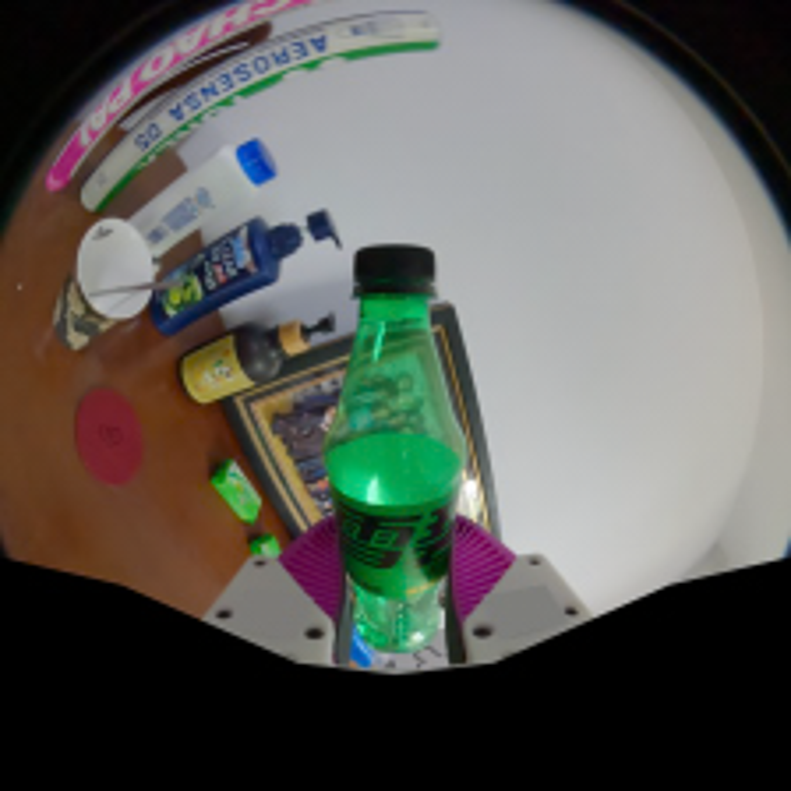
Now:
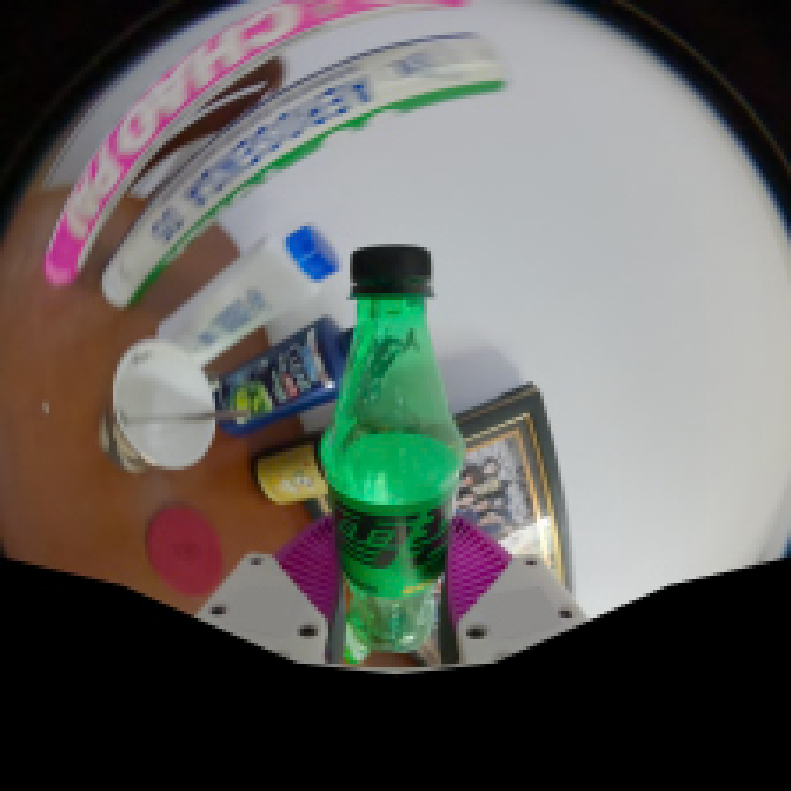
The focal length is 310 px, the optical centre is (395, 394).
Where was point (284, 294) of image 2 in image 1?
[227, 194]
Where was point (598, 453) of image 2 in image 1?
[517, 382]
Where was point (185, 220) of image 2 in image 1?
[163, 132]
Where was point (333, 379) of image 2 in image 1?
[258, 266]
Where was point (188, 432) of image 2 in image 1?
[127, 300]
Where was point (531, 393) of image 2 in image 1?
[446, 309]
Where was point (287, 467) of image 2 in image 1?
[209, 359]
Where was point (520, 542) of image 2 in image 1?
hidden
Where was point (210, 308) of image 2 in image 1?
[164, 207]
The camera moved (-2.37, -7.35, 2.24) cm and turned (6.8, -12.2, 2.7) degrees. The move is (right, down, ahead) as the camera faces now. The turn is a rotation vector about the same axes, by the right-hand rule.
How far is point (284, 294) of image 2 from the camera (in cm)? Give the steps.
Match in image 1: (227, 194)
Lens distortion: too large to triangulate
Depth by eye ~ 25.1 cm
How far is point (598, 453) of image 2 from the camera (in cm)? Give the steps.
Match in image 1: (517, 382)
Lens distortion: too large to triangulate
Depth by eye ~ 41.6 cm
